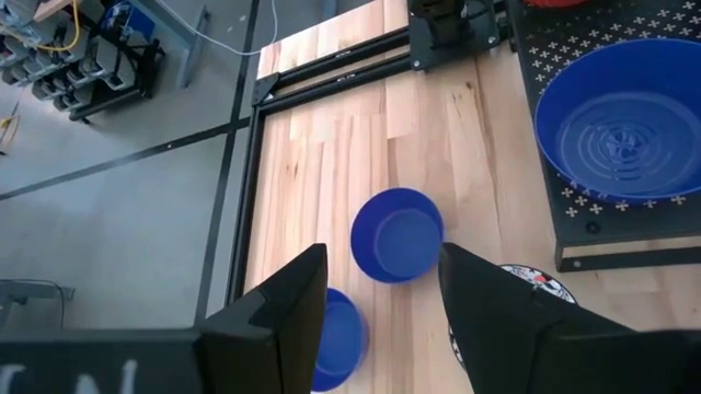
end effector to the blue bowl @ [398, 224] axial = 34.1 cm
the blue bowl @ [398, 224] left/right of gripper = Right
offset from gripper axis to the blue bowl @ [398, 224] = 4.8 cm right / 13.8 cm down
